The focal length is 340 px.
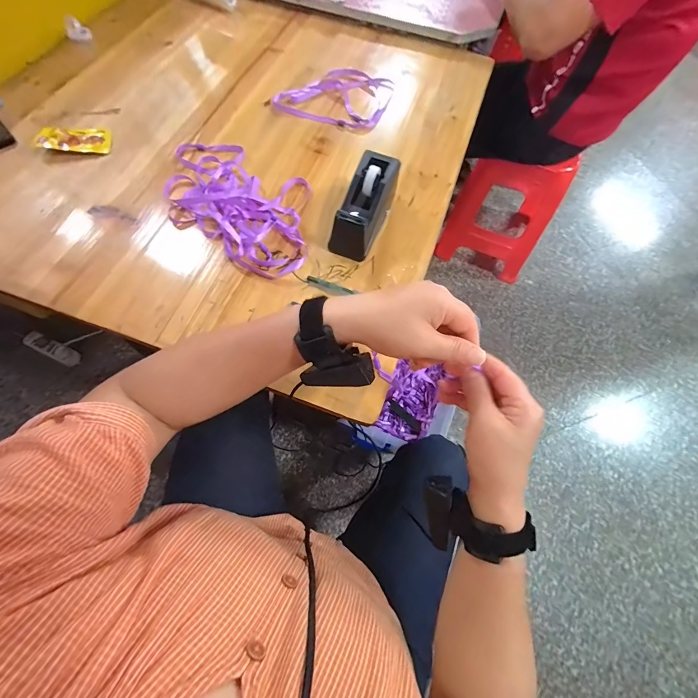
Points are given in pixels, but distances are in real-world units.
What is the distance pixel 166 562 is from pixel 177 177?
0.54 meters

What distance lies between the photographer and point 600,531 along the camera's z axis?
1.05 metres

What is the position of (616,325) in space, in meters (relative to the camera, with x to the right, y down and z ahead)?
(1.071, -0.093, 1.357)

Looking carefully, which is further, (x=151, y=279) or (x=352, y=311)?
(x=151, y=279)

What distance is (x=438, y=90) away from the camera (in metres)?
0.70

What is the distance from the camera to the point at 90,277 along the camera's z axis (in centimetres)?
47.9

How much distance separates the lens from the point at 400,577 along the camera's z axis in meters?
0.53

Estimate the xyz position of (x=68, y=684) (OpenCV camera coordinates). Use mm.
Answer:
(-135, 162, 164)

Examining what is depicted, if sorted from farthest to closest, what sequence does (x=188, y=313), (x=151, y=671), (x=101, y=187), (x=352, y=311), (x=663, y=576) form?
1. (x=663, y=576)
2. (x=101, y=187)
3. (x=188, y=313)
4. (x=352, y=311)
5. (x=151, y=671)

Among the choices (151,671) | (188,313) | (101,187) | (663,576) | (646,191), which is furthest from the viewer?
(646,191)

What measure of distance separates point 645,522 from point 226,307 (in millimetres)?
1380

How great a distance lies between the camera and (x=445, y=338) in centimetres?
29.0

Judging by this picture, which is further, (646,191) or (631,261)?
(646,191)

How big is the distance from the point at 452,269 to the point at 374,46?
2.751 feet

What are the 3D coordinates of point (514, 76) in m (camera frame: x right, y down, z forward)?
(0.451, -0.743, 0.926)

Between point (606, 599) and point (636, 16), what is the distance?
1.46m

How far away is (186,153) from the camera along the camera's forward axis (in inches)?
22.87

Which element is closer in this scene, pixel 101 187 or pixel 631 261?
pixel 101 187

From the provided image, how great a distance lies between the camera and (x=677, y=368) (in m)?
1.30

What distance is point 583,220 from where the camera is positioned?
1.58m

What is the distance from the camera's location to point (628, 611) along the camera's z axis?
0.97 metres

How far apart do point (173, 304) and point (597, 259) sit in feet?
5.66

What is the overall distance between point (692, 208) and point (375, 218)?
6.837ft
